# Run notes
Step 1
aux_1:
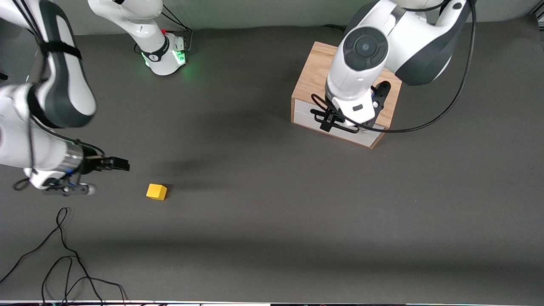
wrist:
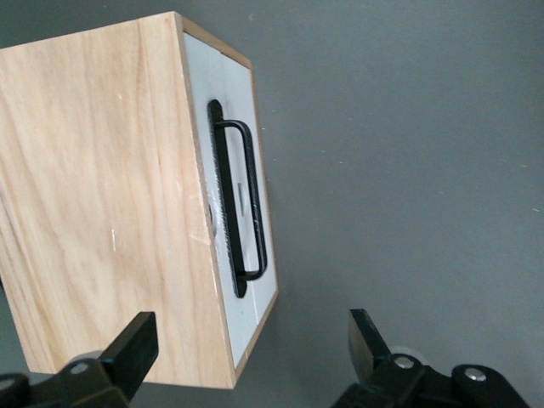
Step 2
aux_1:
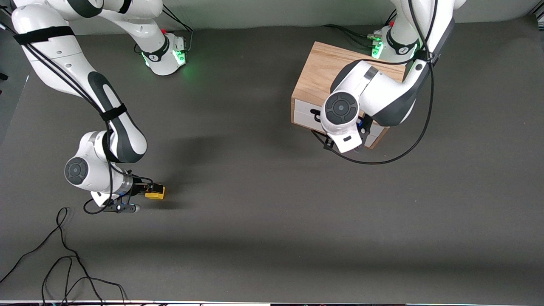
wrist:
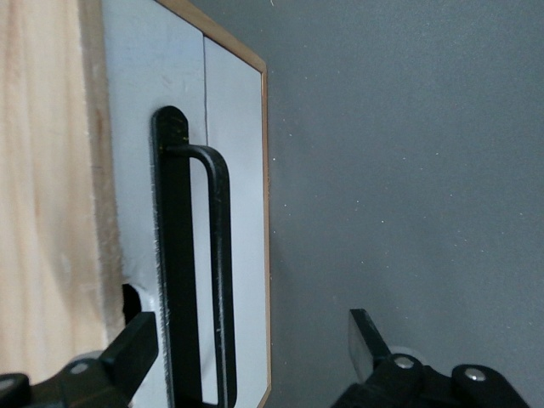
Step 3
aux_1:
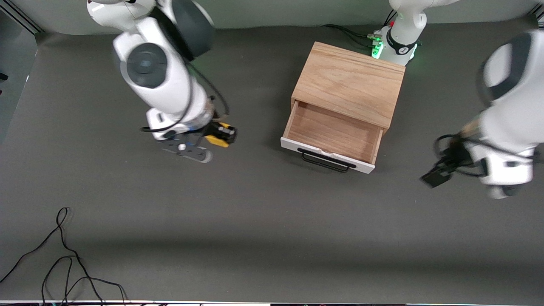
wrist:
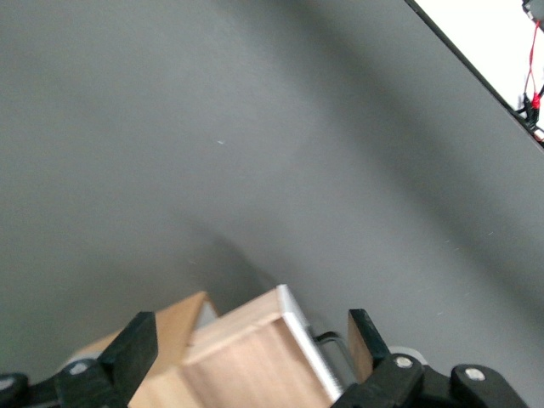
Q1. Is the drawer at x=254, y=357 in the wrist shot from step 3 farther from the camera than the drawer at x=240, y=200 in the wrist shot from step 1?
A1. yep

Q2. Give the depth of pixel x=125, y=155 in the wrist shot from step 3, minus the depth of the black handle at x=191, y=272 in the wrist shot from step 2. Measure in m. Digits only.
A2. 0.322

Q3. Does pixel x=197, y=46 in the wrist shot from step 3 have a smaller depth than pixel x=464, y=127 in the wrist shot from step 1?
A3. nope

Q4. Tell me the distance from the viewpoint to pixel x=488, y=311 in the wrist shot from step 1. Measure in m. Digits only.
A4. 0.456

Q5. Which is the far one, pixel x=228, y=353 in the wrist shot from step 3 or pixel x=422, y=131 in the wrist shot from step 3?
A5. pixel x=422, y=131 in the wrist shot from step 3

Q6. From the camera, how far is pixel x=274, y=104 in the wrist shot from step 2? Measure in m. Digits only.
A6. 0.320

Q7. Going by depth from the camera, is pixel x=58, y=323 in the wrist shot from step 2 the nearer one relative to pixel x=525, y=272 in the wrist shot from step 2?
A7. yep

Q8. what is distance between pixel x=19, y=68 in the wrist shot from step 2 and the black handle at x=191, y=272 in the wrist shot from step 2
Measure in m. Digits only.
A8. 0.128

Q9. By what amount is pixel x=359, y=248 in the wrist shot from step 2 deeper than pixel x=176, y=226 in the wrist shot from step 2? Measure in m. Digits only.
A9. 0.126

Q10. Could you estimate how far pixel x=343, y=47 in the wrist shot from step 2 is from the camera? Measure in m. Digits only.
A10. 0.293

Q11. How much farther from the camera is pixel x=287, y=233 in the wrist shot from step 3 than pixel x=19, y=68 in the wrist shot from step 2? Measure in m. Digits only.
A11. 0.413

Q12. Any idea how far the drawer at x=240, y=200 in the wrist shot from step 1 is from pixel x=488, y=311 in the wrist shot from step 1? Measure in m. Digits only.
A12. 0.382

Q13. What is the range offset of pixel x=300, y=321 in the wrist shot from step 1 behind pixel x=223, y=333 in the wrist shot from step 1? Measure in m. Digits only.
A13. 0.216

